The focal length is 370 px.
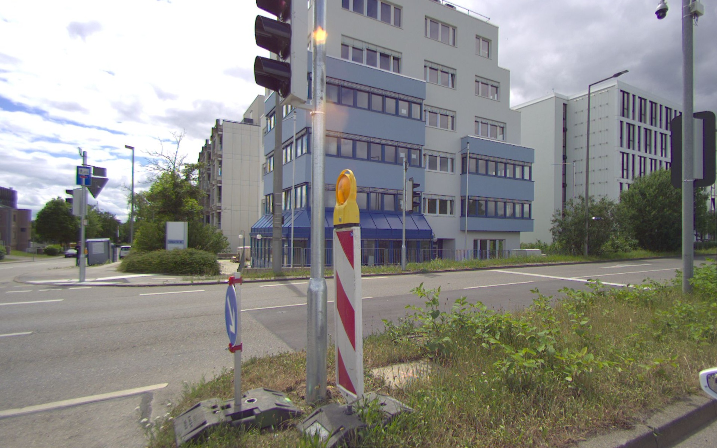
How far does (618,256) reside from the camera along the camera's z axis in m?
21.1

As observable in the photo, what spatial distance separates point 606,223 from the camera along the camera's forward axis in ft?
75.1

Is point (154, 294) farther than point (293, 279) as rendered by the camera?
No

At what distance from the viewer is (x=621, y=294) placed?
6109mm

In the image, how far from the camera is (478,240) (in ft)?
114

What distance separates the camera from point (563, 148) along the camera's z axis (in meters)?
48.4

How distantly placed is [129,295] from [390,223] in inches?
806

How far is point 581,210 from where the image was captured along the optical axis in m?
21.2

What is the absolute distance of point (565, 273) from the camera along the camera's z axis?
13.2 meters

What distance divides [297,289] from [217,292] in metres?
1.95

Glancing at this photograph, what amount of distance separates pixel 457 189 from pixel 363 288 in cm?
2533

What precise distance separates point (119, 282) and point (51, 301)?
11.3ft

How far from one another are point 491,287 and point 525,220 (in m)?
29.7

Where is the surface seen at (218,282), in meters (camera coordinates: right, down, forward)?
(-4.32, 1.62, 11.12)

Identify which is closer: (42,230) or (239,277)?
(239,277)

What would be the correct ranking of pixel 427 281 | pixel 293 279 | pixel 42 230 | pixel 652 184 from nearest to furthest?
pixel 427 281 → pixel 293 279 → pixel 652 184 → pixel 42 230

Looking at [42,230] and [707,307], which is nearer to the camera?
[707,307]

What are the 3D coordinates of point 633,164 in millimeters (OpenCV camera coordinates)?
(33601, -7432, 45301)

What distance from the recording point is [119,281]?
11.2 metres

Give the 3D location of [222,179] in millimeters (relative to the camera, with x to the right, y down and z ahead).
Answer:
(-19435, -6373, 51460)

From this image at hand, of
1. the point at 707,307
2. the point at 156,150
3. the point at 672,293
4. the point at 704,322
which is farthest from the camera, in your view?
the point at 156,150

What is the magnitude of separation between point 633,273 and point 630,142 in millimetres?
41405

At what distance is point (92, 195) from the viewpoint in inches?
516
